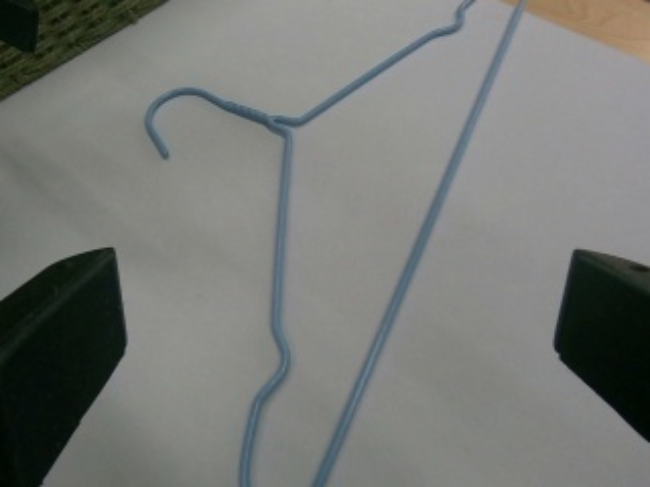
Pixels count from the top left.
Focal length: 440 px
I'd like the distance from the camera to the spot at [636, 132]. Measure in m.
Close to 0.274 m.
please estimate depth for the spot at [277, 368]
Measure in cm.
Roughly 21.0 cm.
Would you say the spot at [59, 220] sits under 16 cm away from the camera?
No
